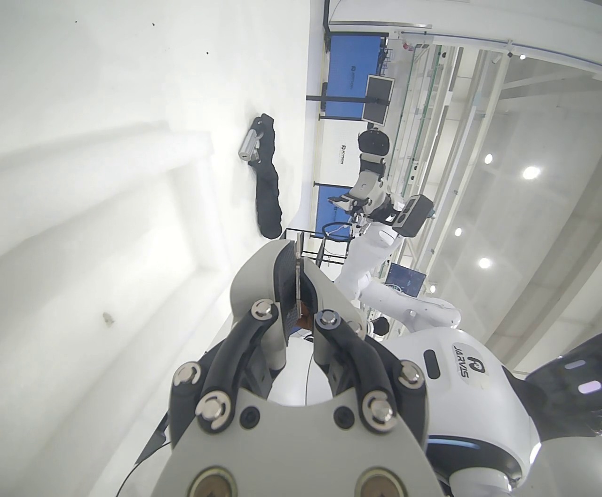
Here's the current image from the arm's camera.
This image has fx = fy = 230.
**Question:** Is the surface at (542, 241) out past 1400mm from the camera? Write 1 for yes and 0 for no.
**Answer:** 1

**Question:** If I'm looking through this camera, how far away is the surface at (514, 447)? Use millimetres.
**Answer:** The camera sees the surface at (514, 447) at a depth of 317mm.

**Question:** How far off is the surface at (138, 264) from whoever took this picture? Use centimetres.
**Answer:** From the viewpoint of this photo, the surface at (138, 264) is 18.2cm away.

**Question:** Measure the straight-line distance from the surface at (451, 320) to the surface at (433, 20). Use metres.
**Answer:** The Euclidean distance from the surface at (451, 320) to the surface at (433, 20) measures 4.423m.

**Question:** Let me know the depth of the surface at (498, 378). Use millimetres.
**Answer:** The surface at (498, 378) appears at a camera distance of 391mm.

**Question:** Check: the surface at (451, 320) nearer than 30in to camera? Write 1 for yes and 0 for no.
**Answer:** 1

